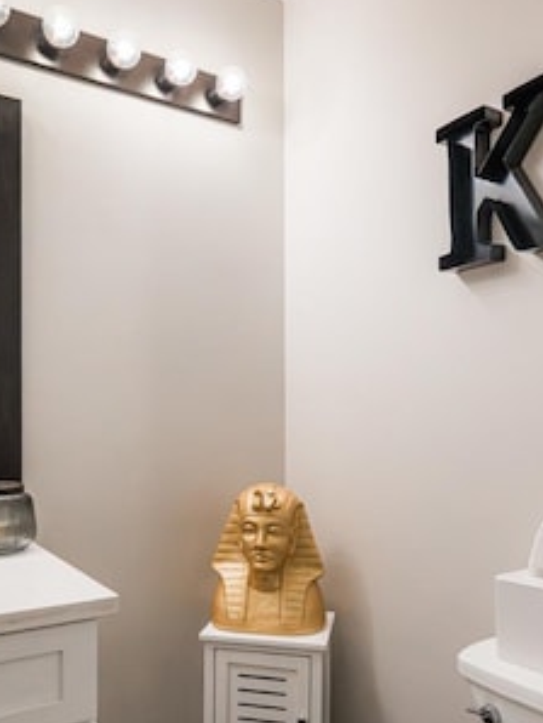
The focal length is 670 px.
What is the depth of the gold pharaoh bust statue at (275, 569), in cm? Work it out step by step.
Endpoints: (268, 483), (268, 635)
Actual span: about 37.3 cm
Span in pixels = 635 - 483 = 152 px
Distance = focal length * actual span / span in pixels = 670 * 37.3 / 152 = 164.4 cm
